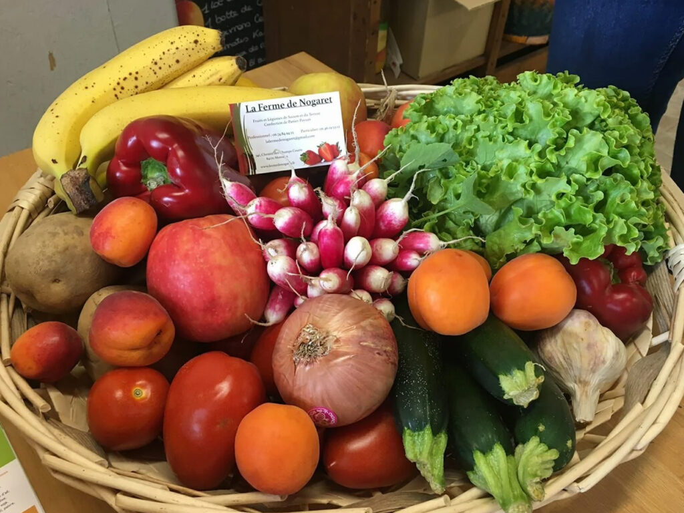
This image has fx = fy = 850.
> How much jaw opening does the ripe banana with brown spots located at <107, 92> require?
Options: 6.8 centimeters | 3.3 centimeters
3.3 centimeters
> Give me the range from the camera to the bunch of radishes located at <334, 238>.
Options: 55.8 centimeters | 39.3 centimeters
55.8 centimeters
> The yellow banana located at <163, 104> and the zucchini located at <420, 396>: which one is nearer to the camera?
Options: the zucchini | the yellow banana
the zucchini
